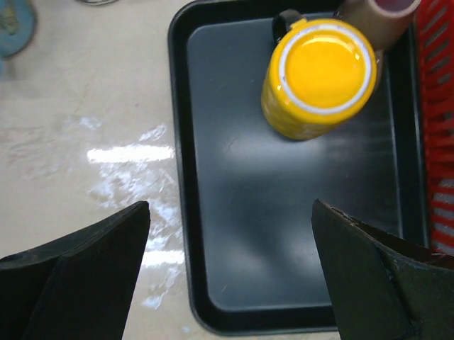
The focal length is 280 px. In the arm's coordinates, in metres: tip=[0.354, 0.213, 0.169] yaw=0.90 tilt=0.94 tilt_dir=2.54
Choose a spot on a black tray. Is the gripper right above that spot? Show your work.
Black tray: pixel (284, 234)
Going straight down, the gripper lands at: (243, 199)
Offset right in the picture ≈ 0.043 m
Offset up in the picture ≈ -0.038 m
Picture right, in the arm's axes = (cos(yaw), sin(yaw)) = (cos(0.90), sin(0.90)) = (0.622, 0.783)
Picture up, in the arm's axes = (-sin(yaw), cos(yaw)) = (-0.783, 0.622)
Move = offset right * picture right + offset up * picture up = 0.043 * (0.622, 0.783) + (-0.038) * (-0.783, 0.622) = (0.056, 0.010) m
New position = tip + move = (0.354, 0.213) + (0.056, 0.010) = (0.410, 0.223) m
Length of the move = sqrt(0.056^2 + 0.010^2) = 0.057 m
Lined up (within 0.02 m)? 0.057 >= 0.02, so no
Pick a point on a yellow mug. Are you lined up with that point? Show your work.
Yellow mug: pixel (320, 74)
Going straight down, the gripper lands at: (243, 199)
Offset right in the picture ≈ 0.063 m
Offset up in the picture ≈ 0.097 m
Picture right, in the arm's axes = (cos(yaw), sin(yaw)) = (cos(0.90), sin(0.90)) = (0.622, 0.783)
Picture up, in the arm's axes = (-sin(yaw), cos(yaw)) = (-0.783, 0.622)
Move = offset right * picture right + offset up * picture up = 0.063 * (0.622, 0.783) + 0.097 * (-0.783, 0.622) = (-0.037, 0.110) m
New position = tip + move = (0.354, 0.213) + (-0.037, 0.110) = (0.317, 0.323) m
Length of the move = sqrt((-0.037)^2 + 0.110^2) = 0.116 m
Lined up (within 0.02 m)? 0.116 >= 0.02, so no
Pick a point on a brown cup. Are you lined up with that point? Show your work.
Brown cup: pixel (376, 18)
Going straight down, the gripper lands at: (243, 199)
Offset right in the picture ≈ 0.106 m
Offset up in the picture ≈ 0.142 m
Picture right, in the arm's axes = (cos(yaw), sin(yaw)) = (cos(0.90), sin(0.90)) = (0.622, 0.783)
Picture up, in the arm's axes = (-sin(yaw), cos(yaw)) = (-0.783, 0.622)
Move = offset right * picture right + offset up * picture up = 0.106 * (0.622, 0.783) + 0.142 * (-0.783, 0.622) = (-0.045, 0.171) m
New position = tip + move = (0.354, 0.213) + (-0.045, 0.171) = (0.309, 0.384) m
Length of the move = sqrt((-0.045)^2 + 0.171^2) = 0.177 m
Lined up (within 0.02 m)? 0.177 >= 0.02, so no
